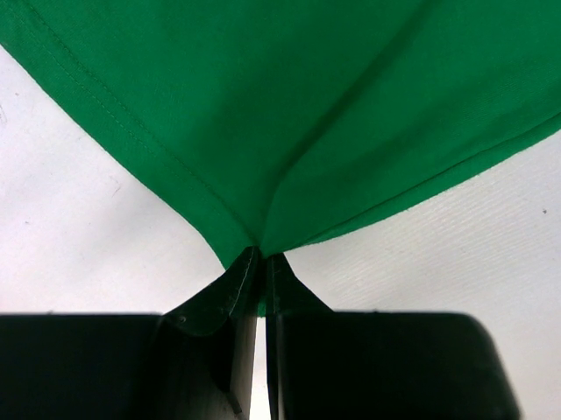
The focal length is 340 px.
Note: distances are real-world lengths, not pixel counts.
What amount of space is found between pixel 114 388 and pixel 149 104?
0.433 feet

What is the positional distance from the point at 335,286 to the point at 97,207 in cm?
13.0

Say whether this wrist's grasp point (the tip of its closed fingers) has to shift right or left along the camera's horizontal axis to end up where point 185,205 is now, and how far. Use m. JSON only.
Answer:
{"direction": "left", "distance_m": 0.038}

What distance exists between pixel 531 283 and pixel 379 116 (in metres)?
0.13

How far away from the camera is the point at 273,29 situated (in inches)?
4.83

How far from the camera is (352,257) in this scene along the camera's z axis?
17.8cm

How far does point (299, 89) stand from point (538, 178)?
4.45 inches

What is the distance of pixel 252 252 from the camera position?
0.443ft

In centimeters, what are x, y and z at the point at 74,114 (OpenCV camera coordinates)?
(-8.5, -4.3, 14.2)

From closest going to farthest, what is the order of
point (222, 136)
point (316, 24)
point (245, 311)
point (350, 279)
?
point (245, 311), point (316, 24), point (222, 136), point (350, 279)

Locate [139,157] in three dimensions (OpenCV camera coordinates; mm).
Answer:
(-61, -26, 151)

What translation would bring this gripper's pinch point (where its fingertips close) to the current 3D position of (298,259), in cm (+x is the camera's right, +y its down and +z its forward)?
(1.7, 0.6, 3.0)

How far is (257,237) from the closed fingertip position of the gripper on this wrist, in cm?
1.8

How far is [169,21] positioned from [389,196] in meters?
0.11

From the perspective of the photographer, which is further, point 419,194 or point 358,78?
point 419,194

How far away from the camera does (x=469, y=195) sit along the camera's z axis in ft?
0.51

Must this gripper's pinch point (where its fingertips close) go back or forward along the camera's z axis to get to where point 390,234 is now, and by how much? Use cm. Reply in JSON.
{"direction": "forward", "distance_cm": 1.9}

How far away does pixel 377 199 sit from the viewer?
6.00 inches

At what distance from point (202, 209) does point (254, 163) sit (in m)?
0.03

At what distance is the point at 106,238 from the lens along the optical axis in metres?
0.18

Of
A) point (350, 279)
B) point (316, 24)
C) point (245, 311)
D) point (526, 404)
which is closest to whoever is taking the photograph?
point (245, 311)

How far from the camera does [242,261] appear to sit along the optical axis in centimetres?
12.3

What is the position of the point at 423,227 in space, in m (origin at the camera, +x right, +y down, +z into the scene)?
(0.071, 0.006, 0.166)

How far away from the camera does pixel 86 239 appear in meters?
0.18

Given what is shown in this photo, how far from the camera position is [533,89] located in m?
0.13

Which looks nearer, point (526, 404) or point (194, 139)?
point (194, 139)

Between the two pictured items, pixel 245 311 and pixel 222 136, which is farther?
pixel 222 136
